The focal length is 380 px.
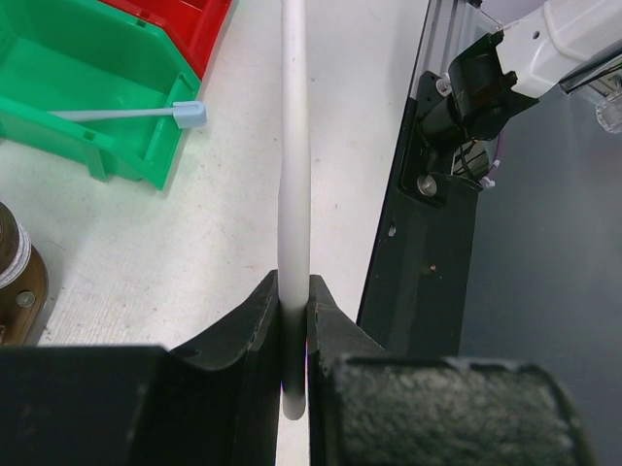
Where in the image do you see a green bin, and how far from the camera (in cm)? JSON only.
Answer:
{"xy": [69, 58], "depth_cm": 35.9}

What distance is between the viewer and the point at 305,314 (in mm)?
111

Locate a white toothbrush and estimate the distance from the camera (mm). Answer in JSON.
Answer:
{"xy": [294, 146], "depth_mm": 106}

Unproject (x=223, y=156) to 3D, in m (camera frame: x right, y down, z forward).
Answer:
(-0.090, -0.084, 0.398)

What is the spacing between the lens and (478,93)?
1.284ft

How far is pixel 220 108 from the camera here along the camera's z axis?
0.41 metres

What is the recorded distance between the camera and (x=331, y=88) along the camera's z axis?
0.47 metres

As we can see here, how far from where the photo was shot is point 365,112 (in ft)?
1.60

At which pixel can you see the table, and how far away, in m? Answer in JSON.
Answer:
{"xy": [194, 223], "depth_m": 0.370}

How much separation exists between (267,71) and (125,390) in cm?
46.4

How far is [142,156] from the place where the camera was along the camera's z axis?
0.36 metres

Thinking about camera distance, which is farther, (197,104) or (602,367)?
(602,367)

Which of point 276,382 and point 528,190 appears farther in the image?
point 528,190

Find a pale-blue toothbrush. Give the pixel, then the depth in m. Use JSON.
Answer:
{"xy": [117, 114], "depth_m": 0.327}

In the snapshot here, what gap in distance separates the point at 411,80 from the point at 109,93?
0.39 metres

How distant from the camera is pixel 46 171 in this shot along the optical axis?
33.2 cm

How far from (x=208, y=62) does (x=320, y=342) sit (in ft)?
1.36

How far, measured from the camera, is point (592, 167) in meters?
0.65

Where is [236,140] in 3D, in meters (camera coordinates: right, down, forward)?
(-0.077, -0.104, 0.408)

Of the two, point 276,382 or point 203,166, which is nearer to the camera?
point 276,382

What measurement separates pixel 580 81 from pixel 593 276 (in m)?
0.35
